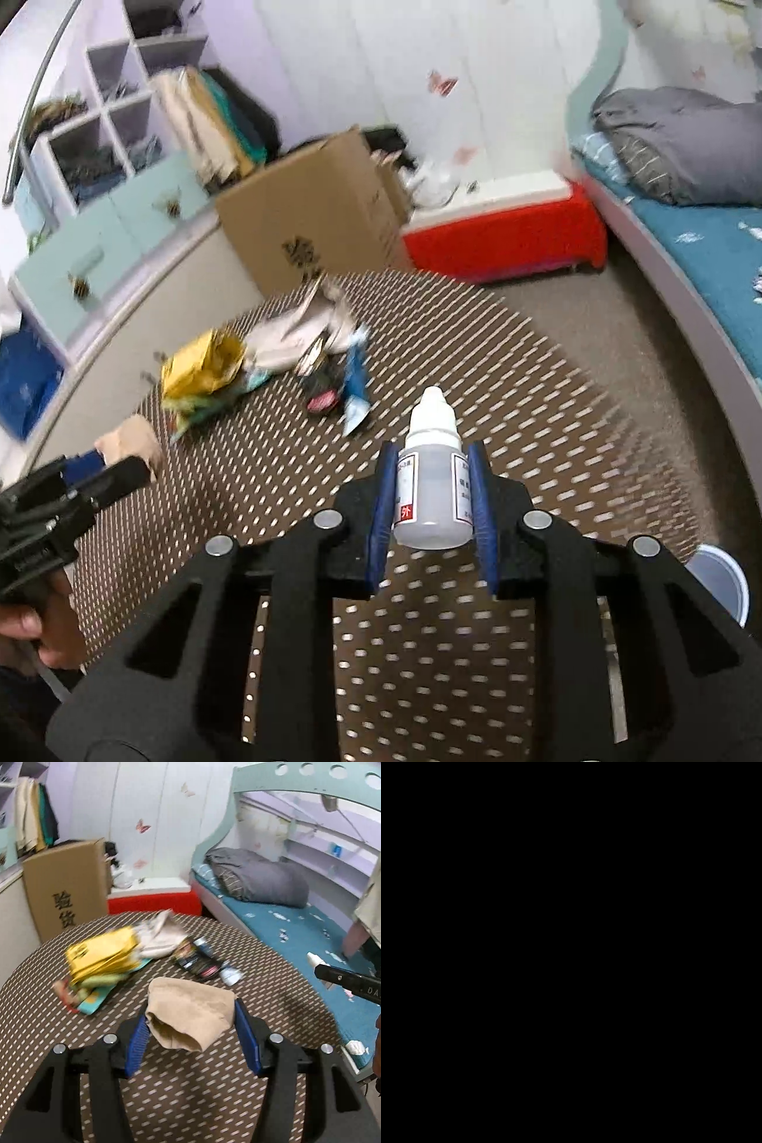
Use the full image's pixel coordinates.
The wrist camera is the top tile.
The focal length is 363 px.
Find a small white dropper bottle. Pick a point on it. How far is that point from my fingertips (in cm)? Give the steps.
Where the fingertips would meet: pixel (436, 461), depth ≈ 12.9 cm
Small white dropper bottle: pixel (431, 498), depth ≈ 9.9 cm
Forward = object depth - fingertip depth = 9.9 - 12.9 = -3.0 cm
Right of the fingertips ≈ -0.2 cm
Down from the fingertips ≈ 0.3 cm
Straight-line distance = √(forward² + right² + down²) = √((-3.0)² + (-0.2)² + 0.3²) = 3.0 cm
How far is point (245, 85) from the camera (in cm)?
106.3
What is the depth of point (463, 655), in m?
0.123
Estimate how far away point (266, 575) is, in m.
0.063
